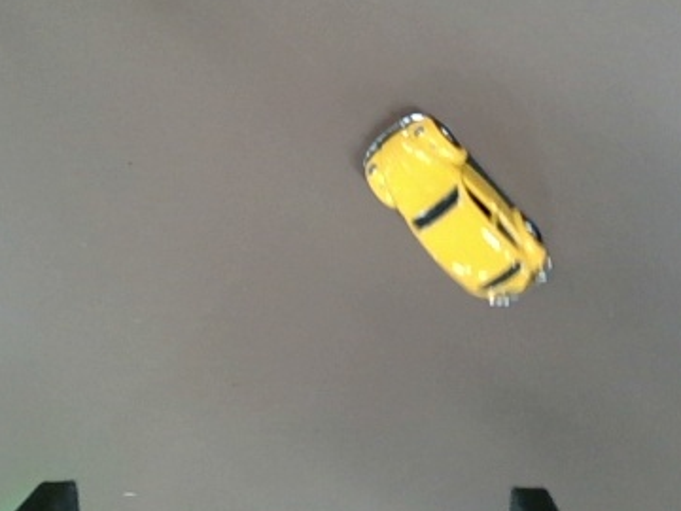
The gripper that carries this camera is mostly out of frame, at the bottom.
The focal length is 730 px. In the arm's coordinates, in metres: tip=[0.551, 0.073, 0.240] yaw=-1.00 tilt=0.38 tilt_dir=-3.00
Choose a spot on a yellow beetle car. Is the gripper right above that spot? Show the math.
Yellow beetle car: pixel (422, 175)
Going straight down, the gripper lands at: (393, 163)
Offset right in the picture ~ 0.014 m
Offset up in the picture ~ -0.004 m
Picture right, in the arm's axes = (cos(yaw), sin(yaw)) = (cos(-1.00), sin(-1.00)) = (0.540, -0.841)
Picture up, in the arm's axes = (-sin(yaw), cos(yaw)) = (0.841, 0.540)
Move = offset right * picture right + offset up * picture up = 0.014 * (0.540, -0.841) + (-0.004) * (0.841, 0.540) = (0.004, -0.014) m
Target = tip + move = (0.551, 0.073) + (0.004, -0.014) = (0.555, 0.059) m
Length of the move = sqrt(0.004**2 + (-0.014)**2) = 0.015 m
Lined up (within 0.02 m)? 0.015 < 0.02, so yes
